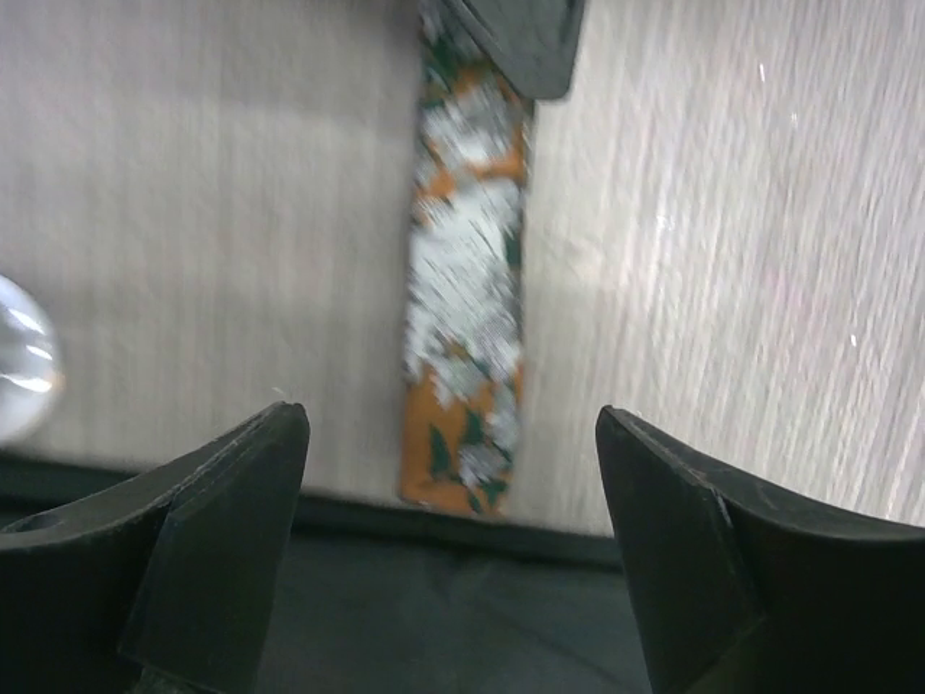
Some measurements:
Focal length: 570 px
In the gripper's forward direction, the gap from the tips to the fabric at (464,343) measures 2.2 cm.
The side offset from the fingertips to the fabric at (464,343) works out to 0.4 cm right.
